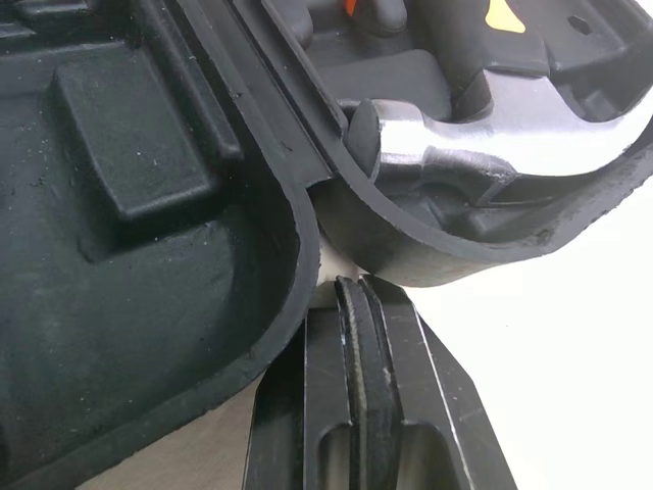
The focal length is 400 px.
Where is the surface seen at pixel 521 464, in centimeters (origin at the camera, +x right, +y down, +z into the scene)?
(4.5, 5.0, 9.4)

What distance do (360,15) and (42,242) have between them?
0.11 metres

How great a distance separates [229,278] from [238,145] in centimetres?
2.9

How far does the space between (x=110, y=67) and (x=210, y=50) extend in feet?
0.08

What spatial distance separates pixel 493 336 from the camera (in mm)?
107

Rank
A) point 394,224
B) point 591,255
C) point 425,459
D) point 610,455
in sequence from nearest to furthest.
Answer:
point 425,459
point 394,224
point 610,455
point 591,255

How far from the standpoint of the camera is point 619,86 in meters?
0.14

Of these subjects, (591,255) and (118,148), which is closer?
(118,148)

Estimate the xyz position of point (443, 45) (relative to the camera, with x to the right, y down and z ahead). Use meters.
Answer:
(0.036, -0.063, 0.126)

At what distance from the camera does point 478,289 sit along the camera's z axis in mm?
112

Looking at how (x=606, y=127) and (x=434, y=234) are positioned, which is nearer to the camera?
(x=434, y=234)

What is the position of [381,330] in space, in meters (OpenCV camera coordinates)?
(0.009, 0.014, 0.071)

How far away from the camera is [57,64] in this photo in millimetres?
104

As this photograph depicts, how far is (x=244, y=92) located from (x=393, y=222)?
44 mm

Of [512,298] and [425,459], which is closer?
[425,459]

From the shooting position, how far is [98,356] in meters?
0.08

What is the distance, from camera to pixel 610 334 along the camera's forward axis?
11.6cm

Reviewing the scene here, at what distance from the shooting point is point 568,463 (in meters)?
0.10

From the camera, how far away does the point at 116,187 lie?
8.6 centimetres

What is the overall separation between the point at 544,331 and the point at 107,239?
0.11 metres

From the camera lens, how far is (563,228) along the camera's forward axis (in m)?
0.09

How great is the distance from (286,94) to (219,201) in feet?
0.10

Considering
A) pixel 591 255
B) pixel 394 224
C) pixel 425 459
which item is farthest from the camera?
pixel 591 255
